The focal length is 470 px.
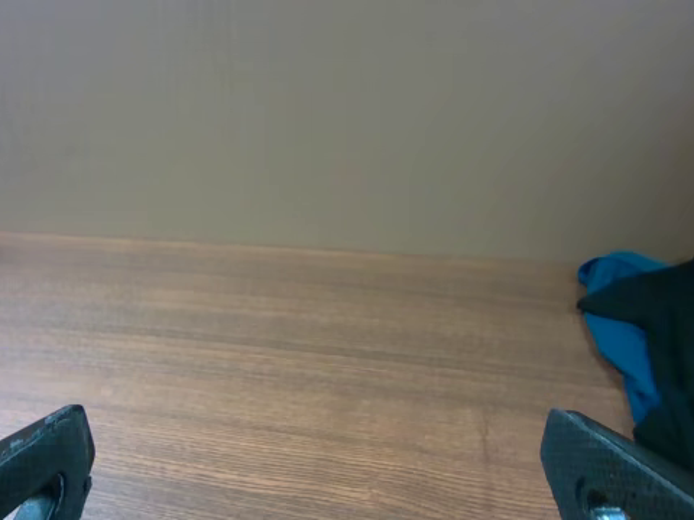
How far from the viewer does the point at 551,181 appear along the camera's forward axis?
0.57m

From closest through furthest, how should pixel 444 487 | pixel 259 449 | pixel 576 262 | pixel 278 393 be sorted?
pixel 444 487
pixel 259 449
pixel 278 393
pixel 576 262

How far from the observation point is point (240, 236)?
64.9 centimetres

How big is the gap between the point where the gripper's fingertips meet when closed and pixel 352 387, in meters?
0.30

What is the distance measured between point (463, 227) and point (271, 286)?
256mm

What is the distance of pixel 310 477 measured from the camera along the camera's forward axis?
30.8 centimetres

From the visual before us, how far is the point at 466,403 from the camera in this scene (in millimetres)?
374

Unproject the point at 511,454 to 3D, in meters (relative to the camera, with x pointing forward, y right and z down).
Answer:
(0.329, 0.114, 0.135)

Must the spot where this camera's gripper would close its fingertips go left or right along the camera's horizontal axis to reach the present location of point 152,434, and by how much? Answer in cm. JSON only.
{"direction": "left", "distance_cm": 13.8}

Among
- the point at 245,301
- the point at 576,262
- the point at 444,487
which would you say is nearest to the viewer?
the point at 444,487

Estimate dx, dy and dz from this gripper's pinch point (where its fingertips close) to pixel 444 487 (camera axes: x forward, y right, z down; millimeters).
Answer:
(208, 67, 112)

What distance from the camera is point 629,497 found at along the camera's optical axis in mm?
72

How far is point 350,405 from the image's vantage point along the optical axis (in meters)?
0.37

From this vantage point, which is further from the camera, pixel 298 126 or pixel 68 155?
pixel 68 155

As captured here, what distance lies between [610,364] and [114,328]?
469 millimetres

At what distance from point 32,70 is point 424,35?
49.0 centimetres

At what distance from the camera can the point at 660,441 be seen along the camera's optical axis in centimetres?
32.7

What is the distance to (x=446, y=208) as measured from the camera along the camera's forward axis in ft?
1.96

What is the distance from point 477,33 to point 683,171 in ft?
0.93

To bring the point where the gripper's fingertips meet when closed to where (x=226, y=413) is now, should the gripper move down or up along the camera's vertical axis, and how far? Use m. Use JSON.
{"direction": "down", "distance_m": 0.084}

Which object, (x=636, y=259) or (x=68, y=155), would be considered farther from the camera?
(x=68, y=155)

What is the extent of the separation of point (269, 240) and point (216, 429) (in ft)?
1.12

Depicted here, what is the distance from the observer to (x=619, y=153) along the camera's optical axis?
54.4 centimetres

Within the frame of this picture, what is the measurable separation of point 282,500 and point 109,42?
0.55m

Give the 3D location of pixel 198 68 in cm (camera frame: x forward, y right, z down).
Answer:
(55.2, -17.8, -23.0)

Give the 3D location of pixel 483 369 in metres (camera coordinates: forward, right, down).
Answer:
(0.414, 0.119, 0.095)

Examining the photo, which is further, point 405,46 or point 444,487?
point 405,46
